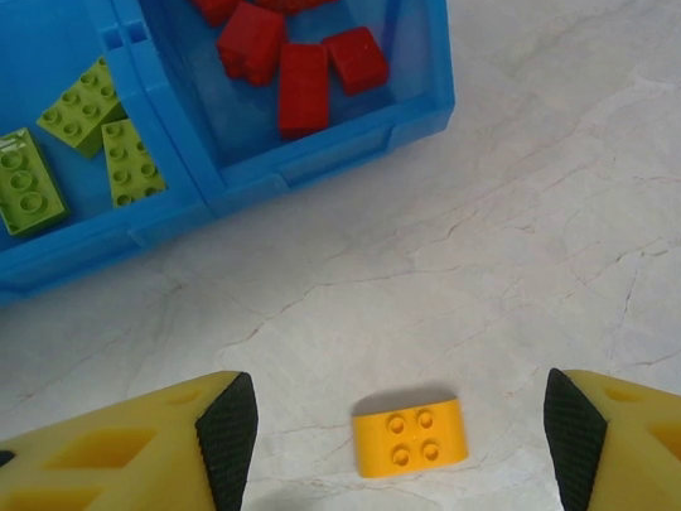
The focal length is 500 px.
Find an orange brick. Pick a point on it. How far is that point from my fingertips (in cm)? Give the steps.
Where the fingertips would meet: at (400, 397), depth ≈ 9.3 cm
Orange brick: at (410, 437), depth ≈ 26.6 cm
Forward = object depth - fingertip depth = 26.6 - 9.3 = 17.3 cm
Right of the fingertips ≈ 0.7 cm
Down from the fingertips ≈ 8.8 cm
Straight-line distance = √(forward² + right² + down²) = √(17.3² + 0.7² + 8.8²) = 19.4 cm
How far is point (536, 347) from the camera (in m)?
0.306
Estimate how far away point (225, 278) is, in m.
0.304
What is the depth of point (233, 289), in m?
0.302
